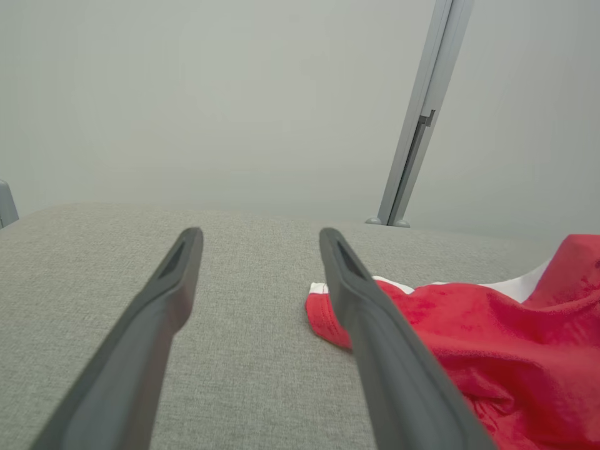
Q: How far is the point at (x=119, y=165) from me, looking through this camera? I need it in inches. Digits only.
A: 28.1
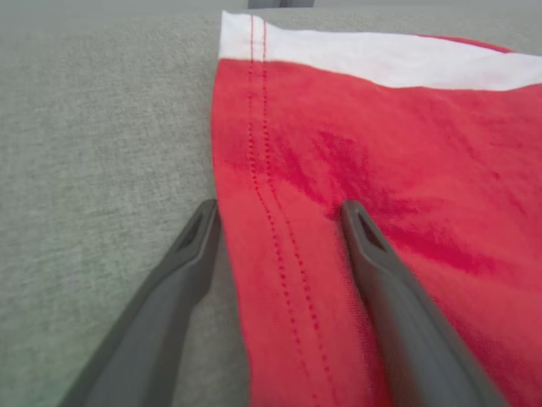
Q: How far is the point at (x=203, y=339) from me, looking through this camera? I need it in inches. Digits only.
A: 3.3
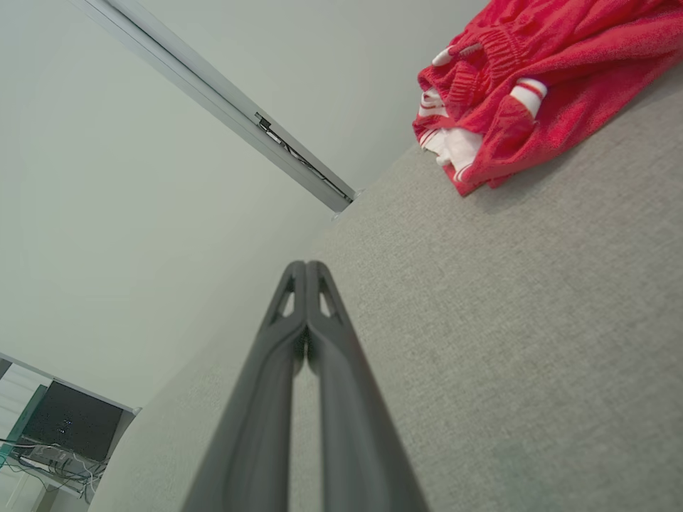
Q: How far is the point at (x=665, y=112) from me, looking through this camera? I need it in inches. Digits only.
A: 7.8
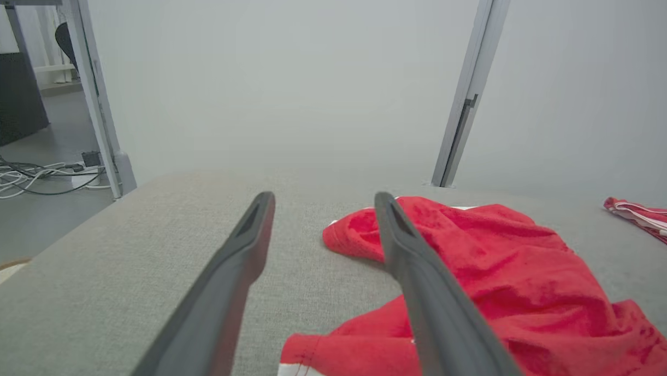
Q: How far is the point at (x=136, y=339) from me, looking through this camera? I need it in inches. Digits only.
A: 8.1
